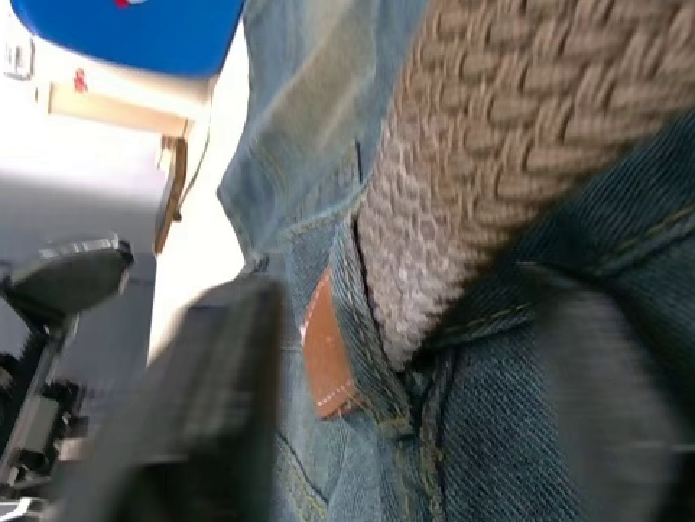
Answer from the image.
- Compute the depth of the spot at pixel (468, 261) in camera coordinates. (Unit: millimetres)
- Approximately 78 mm.
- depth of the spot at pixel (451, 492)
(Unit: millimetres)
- That's 108 mm.
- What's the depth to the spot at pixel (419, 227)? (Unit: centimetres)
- That's 8.4 cm.
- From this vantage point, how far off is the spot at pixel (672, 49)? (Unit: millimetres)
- Depth: 58 mm.
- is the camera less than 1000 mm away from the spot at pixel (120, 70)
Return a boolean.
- True
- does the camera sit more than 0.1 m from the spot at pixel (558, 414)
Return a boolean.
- False
